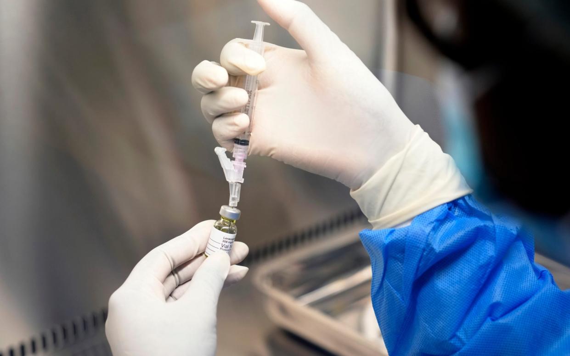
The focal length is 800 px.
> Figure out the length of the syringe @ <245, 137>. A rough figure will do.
12 centimetres
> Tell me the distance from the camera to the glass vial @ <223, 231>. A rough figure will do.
50 centimetres
